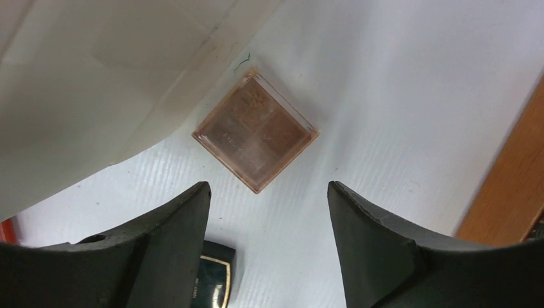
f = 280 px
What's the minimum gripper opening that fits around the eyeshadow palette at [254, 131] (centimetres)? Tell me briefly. Probably around 6.9 cm.
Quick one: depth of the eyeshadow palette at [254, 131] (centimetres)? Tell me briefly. Close to 20.9 cm.
